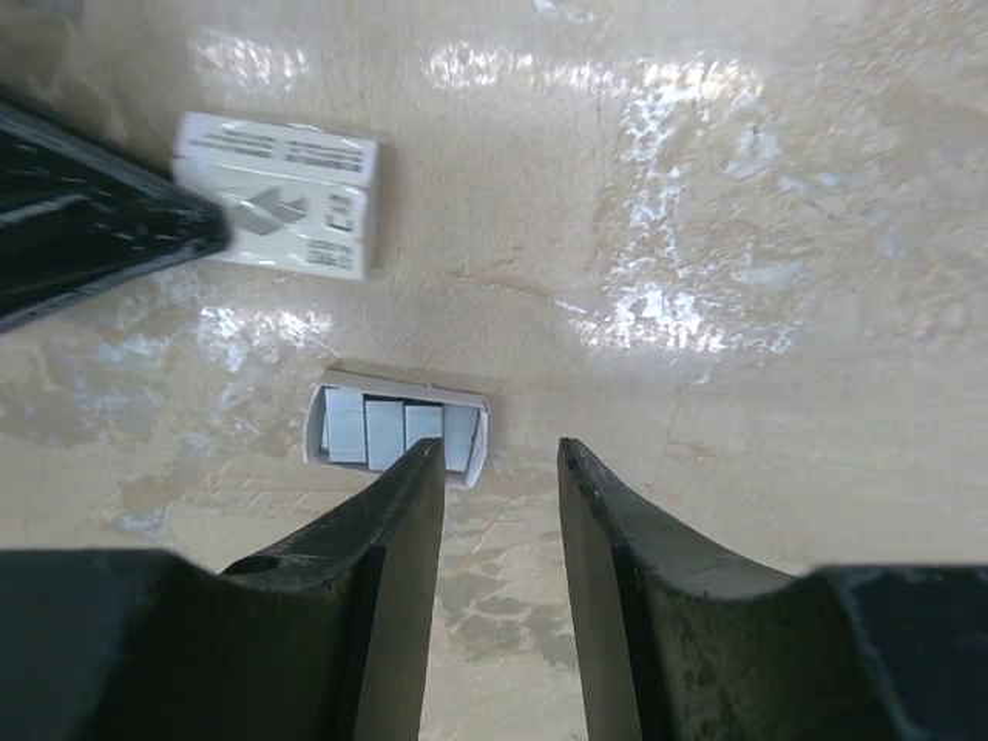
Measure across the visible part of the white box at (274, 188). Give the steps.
Real span ~ 4.1 cm
Edge pixels: (263, 264), (284, 127)
Span in pixels = sqrt((284 - 263)**2 + (264 - 127)**2) = 139 px
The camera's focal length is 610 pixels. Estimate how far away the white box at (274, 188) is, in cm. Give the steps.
Distance from the camera = focal length * real span / span in pixels = 610 * 4.1 / 139 = 18.0 cm
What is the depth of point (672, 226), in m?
0.190
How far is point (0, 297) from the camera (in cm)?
14.5
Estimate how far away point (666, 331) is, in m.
0.202
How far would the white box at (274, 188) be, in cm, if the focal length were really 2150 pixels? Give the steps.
Distance from the camera = focal length * real span / span in pixels = 2150 * 4.1 / 139 = 63.4 cm
